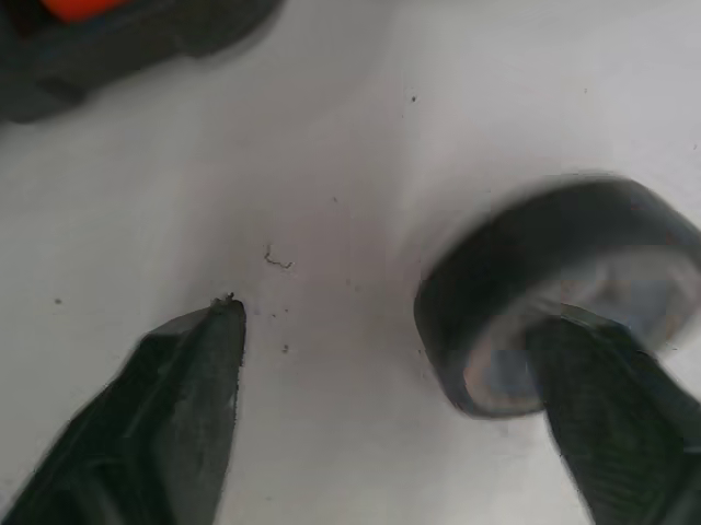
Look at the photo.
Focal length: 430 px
What distance is the spot at pixel (x=43, y=28) from the camera at? (in centimeters) Just the number.
8.8
Find the depth of the spot at pixel (x=550, y=380). (in centimeters) Just the number.
8.9
how about the spot at pixel (x=104, y=23), is it farther than 5 centimetres from the camera
Yes or no?
yes
Estimate the distance from the camera to the spot at pixel (x=391, y=108). (in centimeters) Just the number.
11.4
